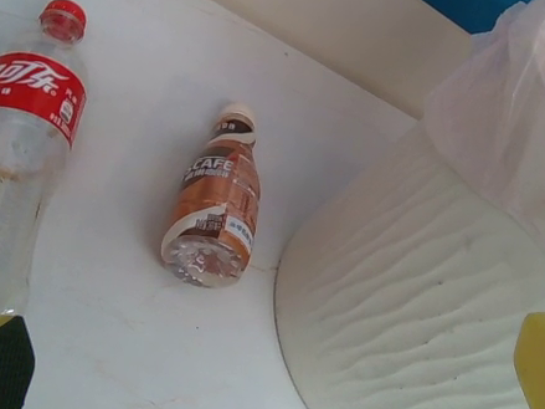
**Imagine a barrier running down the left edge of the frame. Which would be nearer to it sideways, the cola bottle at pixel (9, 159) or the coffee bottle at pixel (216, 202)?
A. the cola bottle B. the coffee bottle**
A

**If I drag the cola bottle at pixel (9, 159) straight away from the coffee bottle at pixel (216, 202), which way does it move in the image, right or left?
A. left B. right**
A

